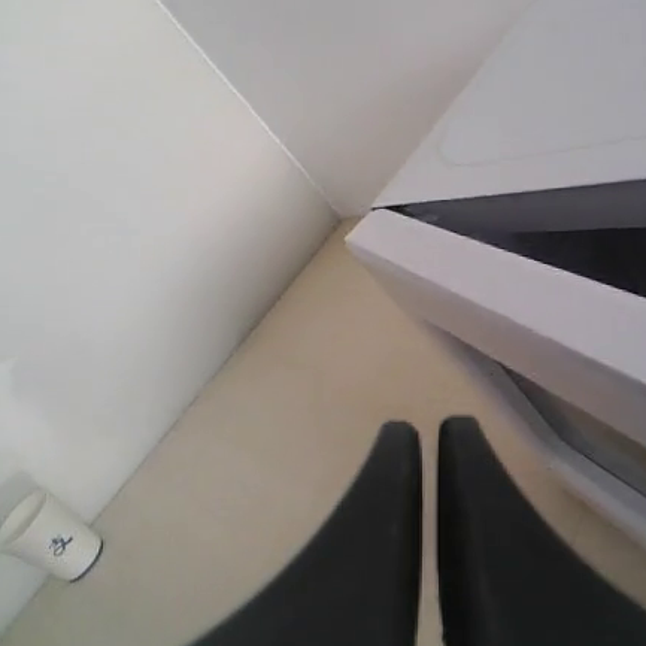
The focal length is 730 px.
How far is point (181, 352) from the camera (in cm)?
94.2
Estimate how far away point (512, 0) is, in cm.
62.4
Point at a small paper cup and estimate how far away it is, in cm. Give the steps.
Location: (51, 534)
Edges: (13, 510), (87, 571)
Size in the image = √((87 − 13)² + (571 − 510)²) = 96 px
Physical size ≈ 10.3 cm
Depth = focal length × physical size ÷ size in the image = 730 × 10.3 ÷ 96 = 78.3 cm
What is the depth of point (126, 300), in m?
0.891
